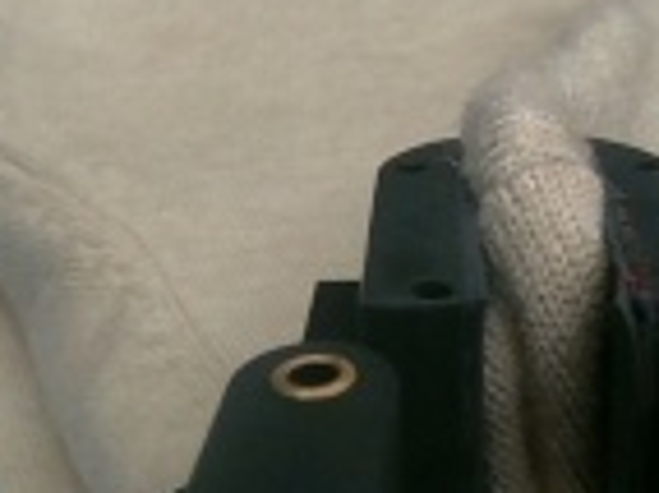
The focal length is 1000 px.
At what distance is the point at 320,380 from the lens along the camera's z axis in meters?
0.082

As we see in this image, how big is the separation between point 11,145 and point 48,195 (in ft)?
0.046

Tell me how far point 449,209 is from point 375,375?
32 millimetres

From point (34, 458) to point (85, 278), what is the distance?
0.097 feet

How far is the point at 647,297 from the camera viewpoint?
8.7cm

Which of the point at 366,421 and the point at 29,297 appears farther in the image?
the point at 29,297

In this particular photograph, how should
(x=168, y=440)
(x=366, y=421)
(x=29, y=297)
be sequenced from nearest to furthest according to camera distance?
(x=366, y=421) < (x=168, y=440) < (x=29, y=297)

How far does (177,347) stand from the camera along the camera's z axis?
0.157m

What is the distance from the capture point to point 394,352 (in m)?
0.088

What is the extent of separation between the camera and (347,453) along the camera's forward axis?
70 mm

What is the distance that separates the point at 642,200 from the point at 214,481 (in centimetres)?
6.1

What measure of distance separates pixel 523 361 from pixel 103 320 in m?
0.079

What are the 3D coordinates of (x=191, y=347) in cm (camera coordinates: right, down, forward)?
(-2.1, 1.6, 15.7)

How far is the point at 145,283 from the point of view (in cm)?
16.5

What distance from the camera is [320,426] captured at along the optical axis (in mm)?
73

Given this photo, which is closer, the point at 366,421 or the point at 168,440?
the point at 366,421

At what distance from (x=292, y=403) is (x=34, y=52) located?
0.151 m

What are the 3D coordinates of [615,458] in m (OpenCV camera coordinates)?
(0.028, 0.021, 0.095)

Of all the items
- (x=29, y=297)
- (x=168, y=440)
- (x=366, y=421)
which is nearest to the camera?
(x=366, y=421)

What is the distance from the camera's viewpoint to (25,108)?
0.192 meters

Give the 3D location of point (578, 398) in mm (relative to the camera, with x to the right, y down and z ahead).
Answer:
(26, 16, 101)

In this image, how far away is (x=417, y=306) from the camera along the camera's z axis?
8.7cm
